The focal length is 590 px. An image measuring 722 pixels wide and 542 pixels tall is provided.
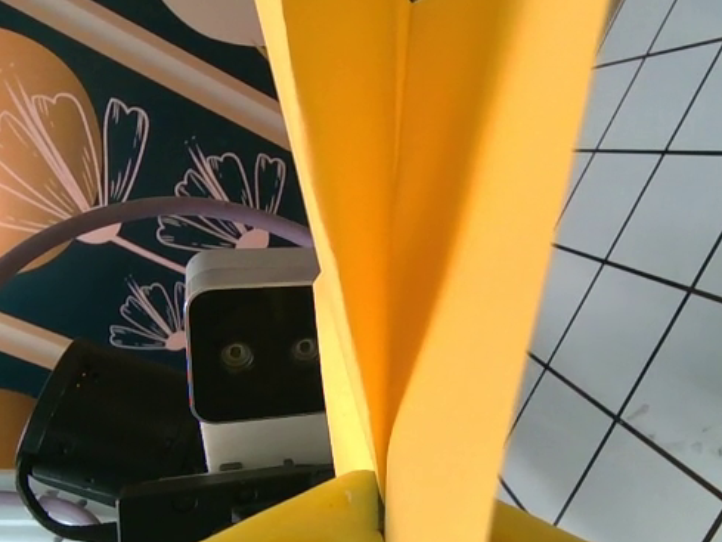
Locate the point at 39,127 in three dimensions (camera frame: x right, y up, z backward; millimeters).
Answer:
(-337, 150, -619)

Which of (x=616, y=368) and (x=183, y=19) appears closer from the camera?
(x=616, y=368)

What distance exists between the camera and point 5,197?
62.7 cm

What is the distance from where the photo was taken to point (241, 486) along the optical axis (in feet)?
0.527

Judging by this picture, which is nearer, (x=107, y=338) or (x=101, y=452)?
(x=101, y=452)

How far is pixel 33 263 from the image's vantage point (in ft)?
2.133

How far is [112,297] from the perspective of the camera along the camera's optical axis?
2.208ft

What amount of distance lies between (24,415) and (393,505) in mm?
744

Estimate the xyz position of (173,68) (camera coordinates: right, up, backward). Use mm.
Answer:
(-200, 216, -633)

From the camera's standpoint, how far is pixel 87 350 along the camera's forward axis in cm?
23.1

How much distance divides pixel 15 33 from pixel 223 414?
0.601 metres

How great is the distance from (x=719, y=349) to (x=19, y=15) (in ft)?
2.245

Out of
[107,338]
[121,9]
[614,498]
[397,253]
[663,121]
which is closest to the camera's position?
[397,253]

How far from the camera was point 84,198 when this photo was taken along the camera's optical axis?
64.2 centimetres

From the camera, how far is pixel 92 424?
0.214m

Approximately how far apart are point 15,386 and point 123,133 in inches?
12.54

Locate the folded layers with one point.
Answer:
(462, 192)

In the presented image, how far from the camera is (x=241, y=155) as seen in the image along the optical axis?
66.4 centimetres
